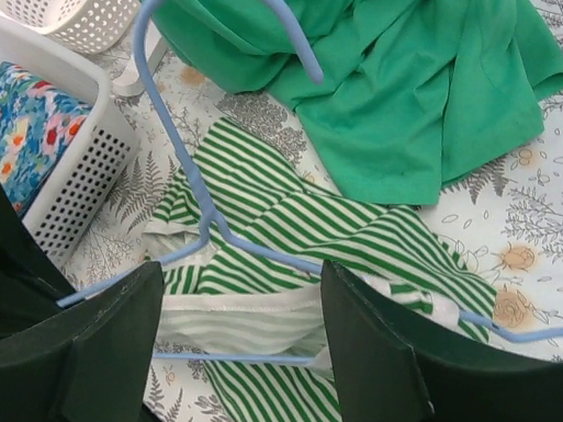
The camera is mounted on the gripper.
Query: Q: how far are the fingertips from the striped cloth at column 286, row 414?
Result: That's about 0.242 meters.
